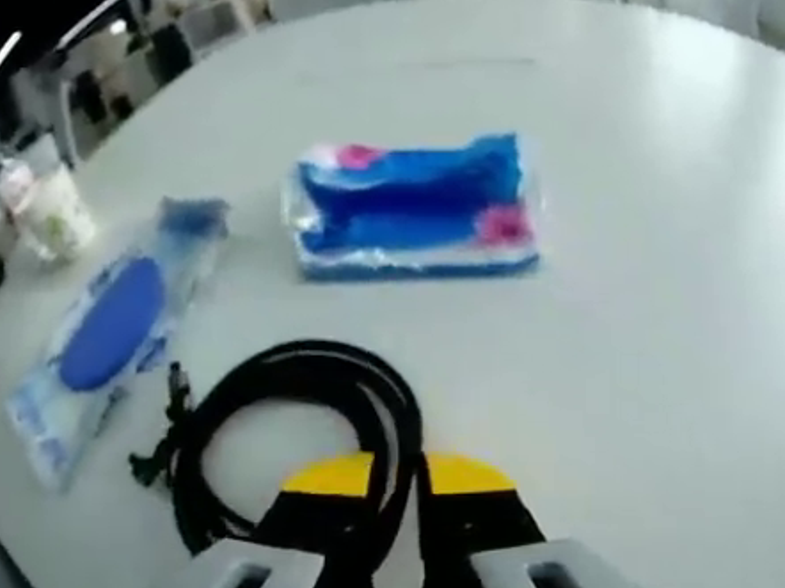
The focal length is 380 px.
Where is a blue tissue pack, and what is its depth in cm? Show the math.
Position in the image: (373, 214)
Edge pixels: (287, 218), (535, 202)
Apparent size = √((535 - 287)² + (218 - 202)²) = 249 px
Actual size ≈ 13.7 cm
Depth = focal length × actual size / apparent size = 380 × 13.7 / 249 = 20.9 cm
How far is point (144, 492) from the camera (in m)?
0.13
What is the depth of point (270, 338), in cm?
17.7
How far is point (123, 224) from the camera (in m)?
0.29
